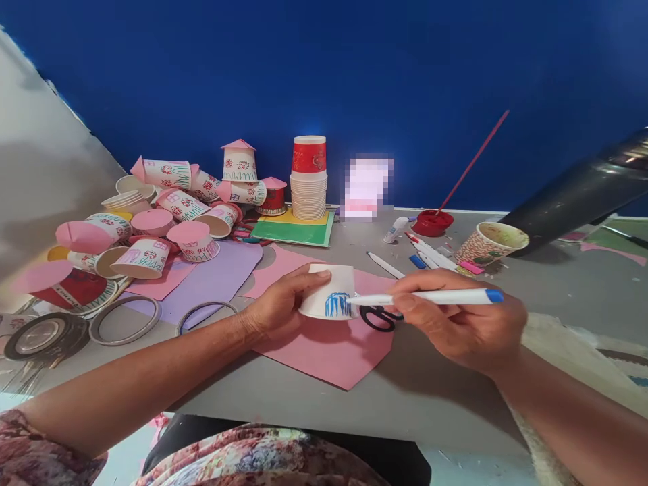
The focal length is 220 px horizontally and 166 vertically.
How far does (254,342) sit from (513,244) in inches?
17.46

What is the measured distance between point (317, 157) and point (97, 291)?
17.31 inches

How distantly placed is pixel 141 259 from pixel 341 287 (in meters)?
0.29

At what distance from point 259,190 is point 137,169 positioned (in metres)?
0.20

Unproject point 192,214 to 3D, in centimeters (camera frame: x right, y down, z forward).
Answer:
(-23.5, -6.9, 35.5)

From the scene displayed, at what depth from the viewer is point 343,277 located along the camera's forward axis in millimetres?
254

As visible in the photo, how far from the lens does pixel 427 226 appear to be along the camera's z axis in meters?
0.47

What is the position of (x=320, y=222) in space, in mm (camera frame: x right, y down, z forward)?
(-9, -59, 465)

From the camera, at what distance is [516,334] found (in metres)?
0.17

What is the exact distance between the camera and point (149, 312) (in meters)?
0.27

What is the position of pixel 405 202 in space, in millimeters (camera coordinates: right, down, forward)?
(165, -110, 479)

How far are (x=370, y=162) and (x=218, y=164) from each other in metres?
0.29

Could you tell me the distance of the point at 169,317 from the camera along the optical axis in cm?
27.5

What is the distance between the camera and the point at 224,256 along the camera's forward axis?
0.37m

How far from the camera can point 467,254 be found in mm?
412

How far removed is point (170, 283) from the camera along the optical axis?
31.9 centimetres

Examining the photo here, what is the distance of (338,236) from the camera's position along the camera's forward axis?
0.46 meters

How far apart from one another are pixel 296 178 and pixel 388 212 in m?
0.24
